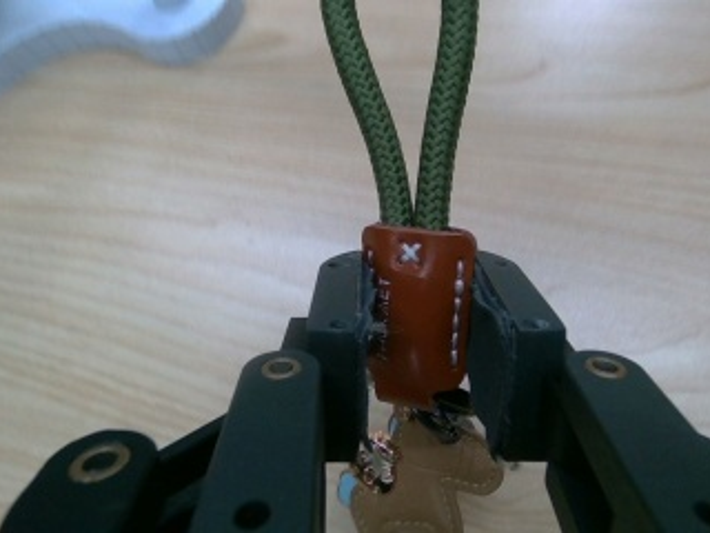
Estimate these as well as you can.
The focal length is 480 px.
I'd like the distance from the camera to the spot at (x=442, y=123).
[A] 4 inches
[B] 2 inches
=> [A] 4 inches
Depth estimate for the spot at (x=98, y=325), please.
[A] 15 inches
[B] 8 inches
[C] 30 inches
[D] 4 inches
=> [B] 8 inches
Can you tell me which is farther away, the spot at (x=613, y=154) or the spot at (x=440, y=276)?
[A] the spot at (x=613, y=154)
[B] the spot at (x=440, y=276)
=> [A] the spot at (x=613, y=154)
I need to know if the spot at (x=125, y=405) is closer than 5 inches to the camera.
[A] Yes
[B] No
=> [B] No
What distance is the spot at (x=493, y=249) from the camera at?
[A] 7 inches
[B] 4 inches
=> [A] 7 inches
